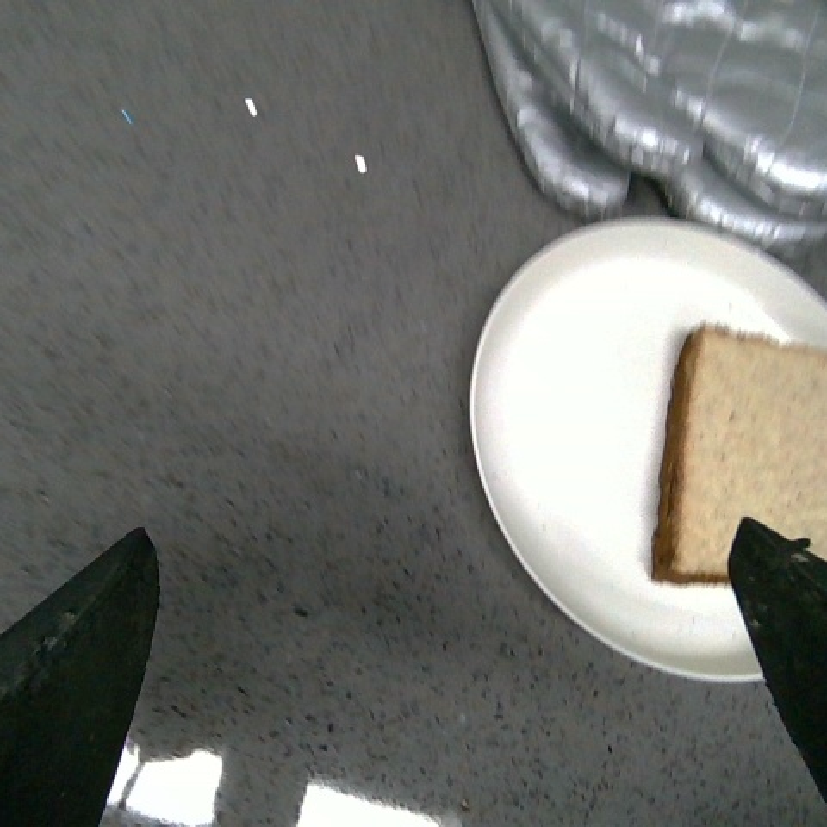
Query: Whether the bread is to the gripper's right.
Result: Yes.
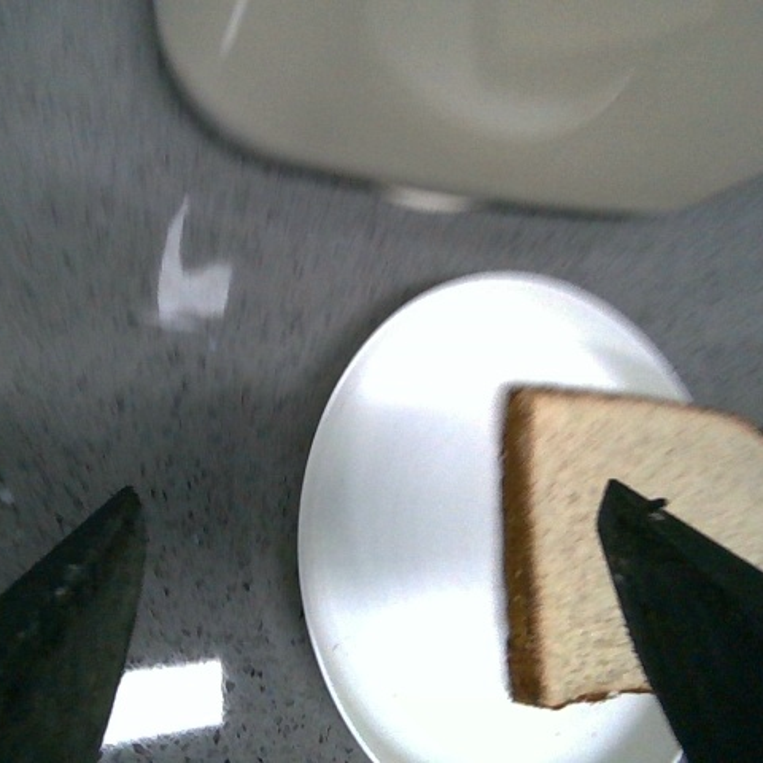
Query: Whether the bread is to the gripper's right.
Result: Yes.
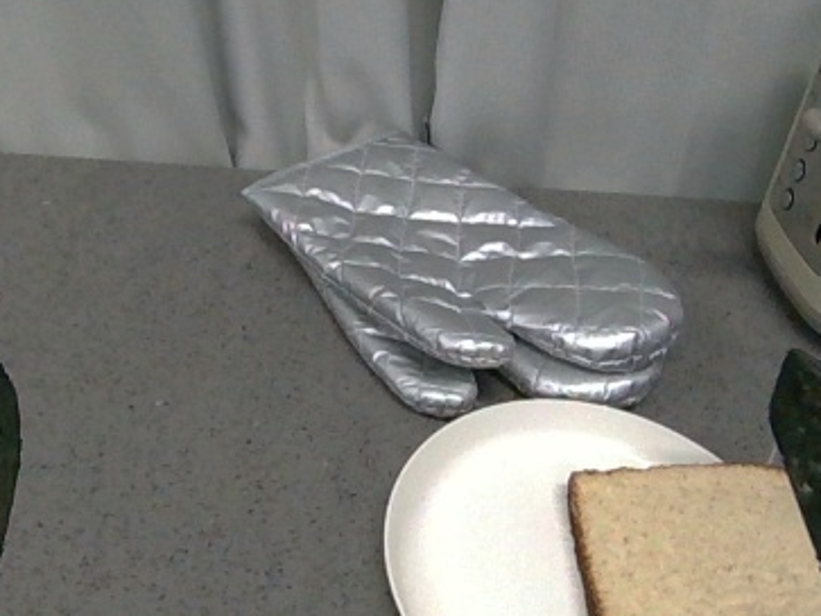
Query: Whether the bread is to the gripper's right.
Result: Yes.
